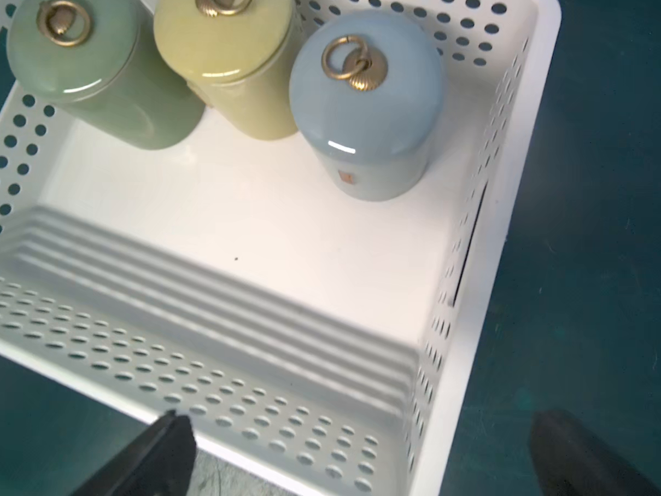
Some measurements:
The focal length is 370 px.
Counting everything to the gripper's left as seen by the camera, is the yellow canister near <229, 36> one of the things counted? yes
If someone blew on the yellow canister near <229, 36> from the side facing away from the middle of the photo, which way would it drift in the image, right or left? right
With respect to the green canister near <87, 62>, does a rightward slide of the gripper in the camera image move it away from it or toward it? away from it
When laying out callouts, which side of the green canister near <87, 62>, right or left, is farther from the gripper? left
